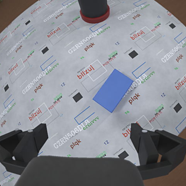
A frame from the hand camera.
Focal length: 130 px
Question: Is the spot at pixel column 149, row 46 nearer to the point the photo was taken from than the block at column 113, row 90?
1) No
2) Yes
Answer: 1) No

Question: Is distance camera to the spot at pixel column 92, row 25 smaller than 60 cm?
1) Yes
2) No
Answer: 1) Yes

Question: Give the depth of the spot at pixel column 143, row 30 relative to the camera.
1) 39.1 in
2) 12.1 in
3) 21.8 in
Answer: 2) 12.1 in

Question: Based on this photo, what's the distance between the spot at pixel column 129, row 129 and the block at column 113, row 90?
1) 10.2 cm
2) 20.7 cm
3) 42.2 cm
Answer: 1) 10.2 cm

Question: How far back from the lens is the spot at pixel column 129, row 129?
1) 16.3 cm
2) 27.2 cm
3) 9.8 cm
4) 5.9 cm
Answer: 2) 27.2 cm

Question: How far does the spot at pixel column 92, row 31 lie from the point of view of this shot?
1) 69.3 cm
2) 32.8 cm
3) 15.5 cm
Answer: 2) 32.8 cm

